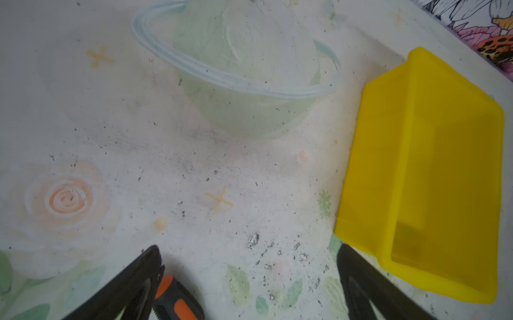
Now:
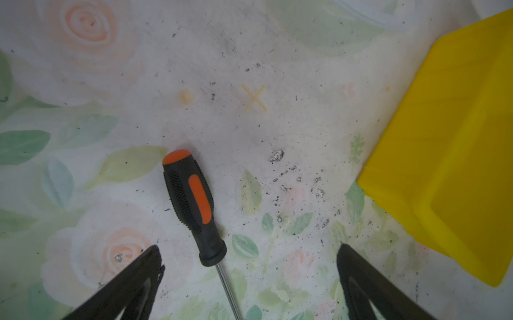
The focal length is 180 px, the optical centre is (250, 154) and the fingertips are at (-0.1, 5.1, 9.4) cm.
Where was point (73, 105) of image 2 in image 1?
[66, 271]
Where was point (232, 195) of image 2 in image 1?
[221, 292]
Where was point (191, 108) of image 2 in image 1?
[166, 231]
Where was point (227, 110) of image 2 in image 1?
[198, 219]
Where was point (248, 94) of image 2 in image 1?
[213, 199]
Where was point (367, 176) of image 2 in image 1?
[341, 227]
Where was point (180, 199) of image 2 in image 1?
out of view
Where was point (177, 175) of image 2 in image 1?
[163, 309]
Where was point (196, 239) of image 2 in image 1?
out of view
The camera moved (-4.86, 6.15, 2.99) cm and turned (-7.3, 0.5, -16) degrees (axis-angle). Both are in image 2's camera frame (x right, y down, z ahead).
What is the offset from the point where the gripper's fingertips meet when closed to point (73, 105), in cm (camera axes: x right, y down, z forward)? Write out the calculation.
Match in image 1: (66, 271)
Lens distortion: small, but non-square pixels can throw off triangulation
Depth by eye ≈ 13.5 cm
Right of the camera ≈ -13.3 cm
Down from the camera ≈ -3.4 cm
From the fingertips = (right, down, depth) - fingertips = (-13.3, -3.4, 13.5) - (-0.1, 5.1, 9.4) = (-13.2, -8.5, 4.1) cm
Between the fingers? no
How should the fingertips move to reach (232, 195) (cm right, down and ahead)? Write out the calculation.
Match in image 1: (221, 292)
Lens distortion: small, but non-square pixels can throw off triangulation
Depth by eye ≈ 17.8 cm
Right of the camera ≈ -1.8 cm
Down from the camera ≈ 3.8 cm
From the fingertips = (right, down, depth) - fingertips = (-1.8, 3.8, 17.8) - (-0.1, 5.1, 9.4) = (-1.7, -1.3, 8.4) cm
Between the fingers? no
